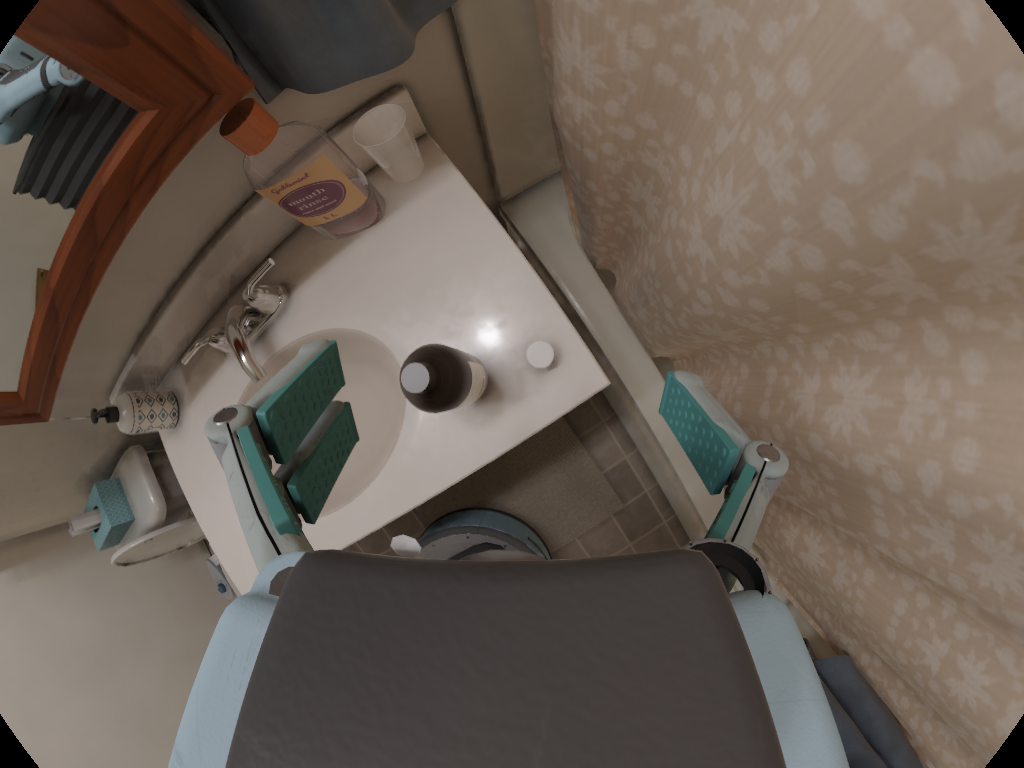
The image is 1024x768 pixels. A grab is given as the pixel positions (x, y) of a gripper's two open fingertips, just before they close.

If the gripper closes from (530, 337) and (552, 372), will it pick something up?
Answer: Yes

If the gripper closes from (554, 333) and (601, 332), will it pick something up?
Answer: No

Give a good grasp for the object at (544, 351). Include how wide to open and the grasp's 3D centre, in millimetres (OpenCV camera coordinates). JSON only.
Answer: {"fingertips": [[519, 356], [559, 355]], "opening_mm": 50, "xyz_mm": [34, -35, 453]}

